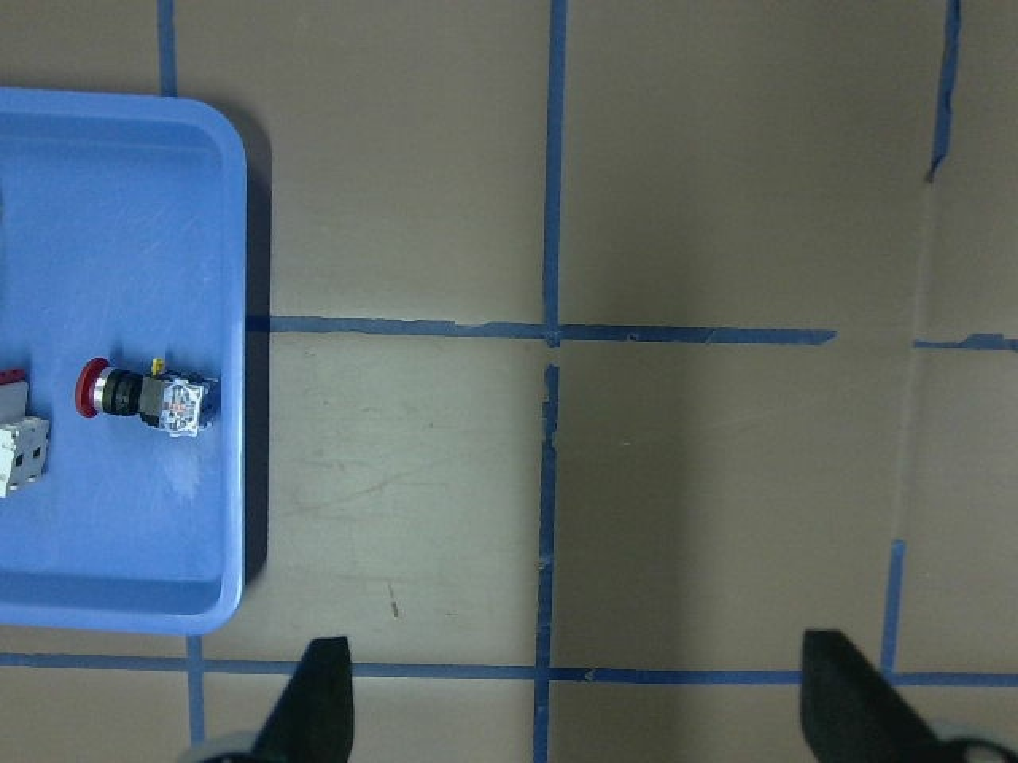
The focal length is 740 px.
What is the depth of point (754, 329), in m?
0.479
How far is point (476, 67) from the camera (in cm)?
45.2
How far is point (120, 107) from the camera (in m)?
0.424
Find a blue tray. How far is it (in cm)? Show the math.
Position in the image: (121, 186)
Edge pixels: (122, 96), (122, 630)
Size in pixels = 630 - 96 = 534 px
Physical size ≈ 32.9 cm
Distance = focal length × physical size / size in pixels = 740 × 32.9 / 534 = 45.6 cm
